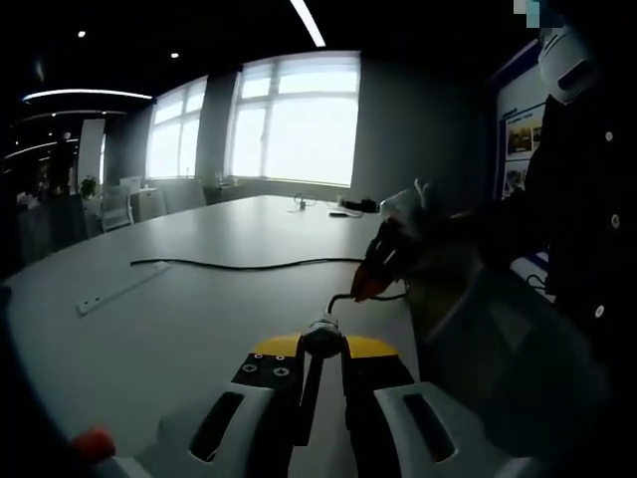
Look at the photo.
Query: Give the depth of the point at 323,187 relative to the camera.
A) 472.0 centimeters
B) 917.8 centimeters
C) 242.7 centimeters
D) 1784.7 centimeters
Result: C
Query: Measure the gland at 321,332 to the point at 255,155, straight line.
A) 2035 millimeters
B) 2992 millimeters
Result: B
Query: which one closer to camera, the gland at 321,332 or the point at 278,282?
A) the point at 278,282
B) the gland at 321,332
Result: B
